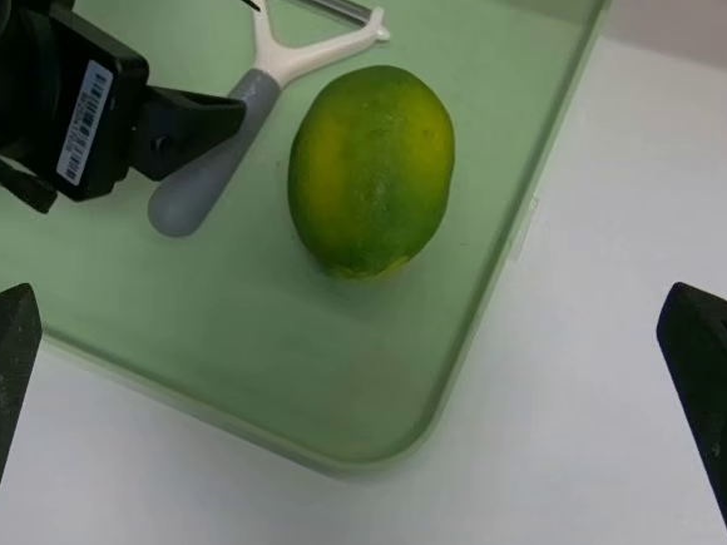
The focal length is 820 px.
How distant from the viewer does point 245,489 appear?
0.321 metres

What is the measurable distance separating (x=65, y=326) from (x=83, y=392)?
0.104 ft

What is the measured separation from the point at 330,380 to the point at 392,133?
102mm

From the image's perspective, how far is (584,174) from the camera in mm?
363

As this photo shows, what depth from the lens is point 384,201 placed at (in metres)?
0.298

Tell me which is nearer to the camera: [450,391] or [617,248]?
[450,391]

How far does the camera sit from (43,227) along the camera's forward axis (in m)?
0.366

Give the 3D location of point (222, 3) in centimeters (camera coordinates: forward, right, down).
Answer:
(40.4, -7.0, -13.1)

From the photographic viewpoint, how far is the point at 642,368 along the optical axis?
332 millimetres

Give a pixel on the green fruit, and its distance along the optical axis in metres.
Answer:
(371,172), 0.298 metres

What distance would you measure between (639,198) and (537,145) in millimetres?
48

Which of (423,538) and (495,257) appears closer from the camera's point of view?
(423,538)

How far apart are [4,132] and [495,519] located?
0.741 ft

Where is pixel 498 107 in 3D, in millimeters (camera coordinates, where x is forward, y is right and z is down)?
(374, 58, -72)

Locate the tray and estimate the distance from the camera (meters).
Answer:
(344, 436), 0.325 meters

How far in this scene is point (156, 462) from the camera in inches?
12.83

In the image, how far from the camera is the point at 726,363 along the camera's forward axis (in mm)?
101

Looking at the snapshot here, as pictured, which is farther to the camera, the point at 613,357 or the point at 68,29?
the point at 613,357

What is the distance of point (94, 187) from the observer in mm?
271
